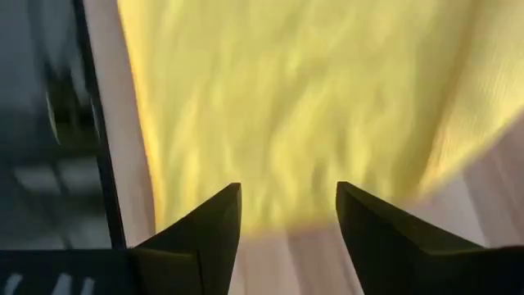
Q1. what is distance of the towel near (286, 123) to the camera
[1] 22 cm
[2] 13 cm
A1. 1

